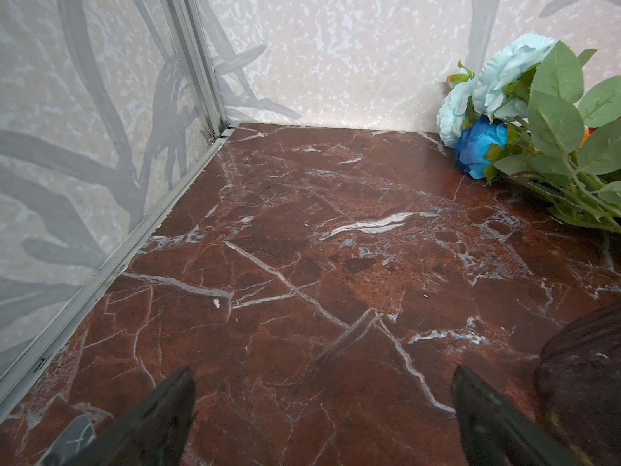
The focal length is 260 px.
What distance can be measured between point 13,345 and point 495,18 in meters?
0.596

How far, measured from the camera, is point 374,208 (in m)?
0.273

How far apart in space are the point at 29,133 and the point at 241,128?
9.09 inches

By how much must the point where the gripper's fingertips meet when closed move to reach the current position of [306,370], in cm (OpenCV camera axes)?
(-0.6, 3.5, 8.1)

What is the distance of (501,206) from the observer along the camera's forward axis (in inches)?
10.24

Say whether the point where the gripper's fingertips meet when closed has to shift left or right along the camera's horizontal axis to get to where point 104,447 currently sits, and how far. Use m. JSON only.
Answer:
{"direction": "left", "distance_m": 0.052}

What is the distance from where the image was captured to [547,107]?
20.2 cm

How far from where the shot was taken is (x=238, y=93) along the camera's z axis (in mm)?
437

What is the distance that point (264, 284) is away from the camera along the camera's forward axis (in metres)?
0.221

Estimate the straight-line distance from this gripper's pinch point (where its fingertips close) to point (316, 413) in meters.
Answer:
0.083

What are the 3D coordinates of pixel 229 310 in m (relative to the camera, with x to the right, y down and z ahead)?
(-0.062, 0.057, 0.208)

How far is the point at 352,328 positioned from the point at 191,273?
0.146 m

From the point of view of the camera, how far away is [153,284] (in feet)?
0.758

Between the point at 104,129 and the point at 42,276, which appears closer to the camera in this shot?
the point at 42,276

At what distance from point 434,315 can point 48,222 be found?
0.357 metres

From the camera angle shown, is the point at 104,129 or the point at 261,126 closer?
the point at 104,129

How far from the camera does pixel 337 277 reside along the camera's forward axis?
221mm

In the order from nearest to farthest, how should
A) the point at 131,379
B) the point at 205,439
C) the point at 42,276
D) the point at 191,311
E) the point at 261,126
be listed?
the point at 205,439, the point at 131,379, the point at 191,311, the point at 42,276, the point at 261,126

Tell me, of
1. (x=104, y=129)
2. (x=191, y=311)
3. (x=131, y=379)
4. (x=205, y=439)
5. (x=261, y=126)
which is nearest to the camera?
(x=205, y=439)

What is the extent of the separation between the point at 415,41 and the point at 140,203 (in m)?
0.414

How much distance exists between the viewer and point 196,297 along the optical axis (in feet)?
0.716

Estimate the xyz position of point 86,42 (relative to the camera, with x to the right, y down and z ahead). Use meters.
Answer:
(-0.225, -0.180, 0.274)

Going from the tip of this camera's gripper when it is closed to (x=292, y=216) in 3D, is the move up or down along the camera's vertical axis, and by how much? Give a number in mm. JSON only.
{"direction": "up", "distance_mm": 67}

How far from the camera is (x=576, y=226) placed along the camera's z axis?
235 millimetres

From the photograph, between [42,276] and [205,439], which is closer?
[205,439]

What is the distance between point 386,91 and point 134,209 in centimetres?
38.2

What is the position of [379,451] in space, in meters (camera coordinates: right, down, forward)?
(0.039, 0.114, 0.144)
